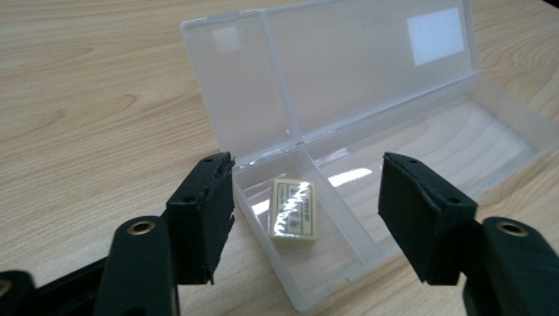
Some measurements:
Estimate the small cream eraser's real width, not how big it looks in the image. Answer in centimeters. I'd estimate 2.3 cm.
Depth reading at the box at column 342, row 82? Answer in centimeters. Maybe 17.1 cm.
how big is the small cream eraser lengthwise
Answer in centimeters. Somewhere around 3.5 cm.
